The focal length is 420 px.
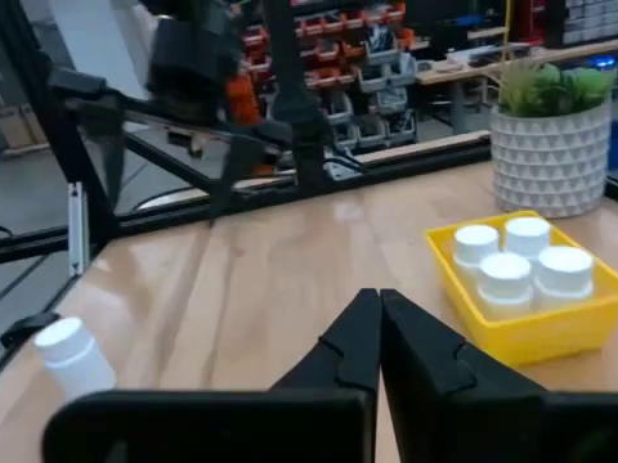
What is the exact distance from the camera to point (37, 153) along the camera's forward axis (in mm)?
5312

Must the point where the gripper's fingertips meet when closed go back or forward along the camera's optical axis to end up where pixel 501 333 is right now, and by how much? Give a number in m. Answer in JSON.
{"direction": "forward", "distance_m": 0.175}

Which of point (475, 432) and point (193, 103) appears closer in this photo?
point (475, 432)

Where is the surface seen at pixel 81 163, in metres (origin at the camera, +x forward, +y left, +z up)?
(0.661, 0.349, 0.104)

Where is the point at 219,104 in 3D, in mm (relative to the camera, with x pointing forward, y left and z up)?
(351, 74, 105)

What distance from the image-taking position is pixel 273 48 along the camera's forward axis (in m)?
0.618

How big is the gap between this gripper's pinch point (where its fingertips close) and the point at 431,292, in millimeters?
320

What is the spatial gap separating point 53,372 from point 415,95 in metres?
2.093

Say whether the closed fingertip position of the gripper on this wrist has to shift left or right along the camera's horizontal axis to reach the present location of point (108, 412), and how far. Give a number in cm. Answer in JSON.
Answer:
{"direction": "left", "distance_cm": 3.4}

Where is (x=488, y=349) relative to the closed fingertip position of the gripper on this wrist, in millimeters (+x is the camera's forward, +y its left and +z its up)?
(189, -115, -68)

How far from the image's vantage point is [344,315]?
0.284 feet

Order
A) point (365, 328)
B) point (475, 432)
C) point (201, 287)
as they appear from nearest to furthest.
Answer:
point (475, 432), point (365, 328), point (201, 287)

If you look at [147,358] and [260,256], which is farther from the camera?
[260,256]

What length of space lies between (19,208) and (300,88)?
11.222 ft

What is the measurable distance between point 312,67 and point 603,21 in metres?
1.520

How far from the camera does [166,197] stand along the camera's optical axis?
811 millimetres

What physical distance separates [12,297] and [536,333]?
2.965 meters

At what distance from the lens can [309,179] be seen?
695 millimetres

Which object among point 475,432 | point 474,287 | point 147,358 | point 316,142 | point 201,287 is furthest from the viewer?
point 316,142

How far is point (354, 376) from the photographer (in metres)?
0.061

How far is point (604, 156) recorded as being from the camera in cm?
45.6

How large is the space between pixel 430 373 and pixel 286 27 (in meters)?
0.637

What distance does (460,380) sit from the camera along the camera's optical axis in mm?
59

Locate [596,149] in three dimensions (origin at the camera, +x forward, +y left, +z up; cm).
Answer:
(44.6, -32.4, 9.2)

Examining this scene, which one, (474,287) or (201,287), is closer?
(474,287)

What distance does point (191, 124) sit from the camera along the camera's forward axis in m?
0.348

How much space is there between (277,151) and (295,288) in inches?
6.57
